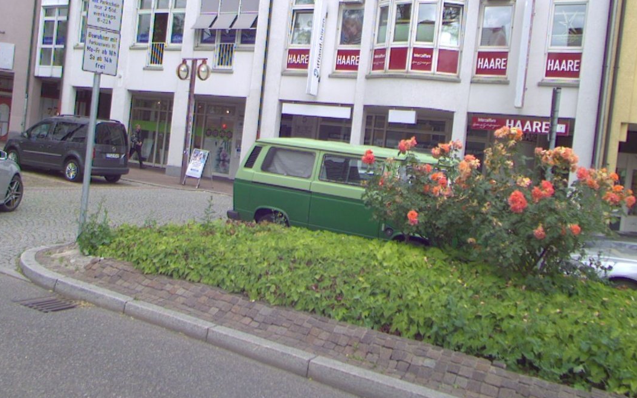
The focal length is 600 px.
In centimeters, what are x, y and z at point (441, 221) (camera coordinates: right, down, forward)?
(130, 22, 649)

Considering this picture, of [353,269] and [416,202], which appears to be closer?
[353,269]

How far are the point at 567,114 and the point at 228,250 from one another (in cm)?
1250

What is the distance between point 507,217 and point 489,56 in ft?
39.6

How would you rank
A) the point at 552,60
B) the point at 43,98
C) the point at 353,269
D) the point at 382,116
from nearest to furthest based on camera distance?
the point at 353,269 → the point at 552,60 → the point at 382,116 → the point at 43,98

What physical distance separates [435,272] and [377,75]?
12.6m

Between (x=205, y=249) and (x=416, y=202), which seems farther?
(x=416, y=202)

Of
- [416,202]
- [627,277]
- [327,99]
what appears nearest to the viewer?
[416,202]

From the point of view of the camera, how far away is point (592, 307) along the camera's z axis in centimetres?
507

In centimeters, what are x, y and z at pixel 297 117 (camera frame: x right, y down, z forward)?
(-85, -298, 2241)

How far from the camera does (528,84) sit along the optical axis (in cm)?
1632

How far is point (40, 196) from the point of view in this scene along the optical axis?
13001 mm

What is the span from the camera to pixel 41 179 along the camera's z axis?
53.5 feet

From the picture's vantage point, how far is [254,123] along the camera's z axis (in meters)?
20.2

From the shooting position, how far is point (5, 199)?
9948 mm

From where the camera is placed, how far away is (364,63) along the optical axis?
60.3 feet

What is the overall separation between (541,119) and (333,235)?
11.0 meters

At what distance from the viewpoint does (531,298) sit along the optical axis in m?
5.20

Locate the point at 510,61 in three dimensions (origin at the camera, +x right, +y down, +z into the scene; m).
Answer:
(5.25, -3.67, 16.62)

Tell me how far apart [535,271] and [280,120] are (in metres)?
14.8

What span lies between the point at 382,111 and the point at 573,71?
6.16 meters

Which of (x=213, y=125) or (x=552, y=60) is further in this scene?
(x=213, y=125)

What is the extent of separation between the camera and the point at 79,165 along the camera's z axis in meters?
16.6
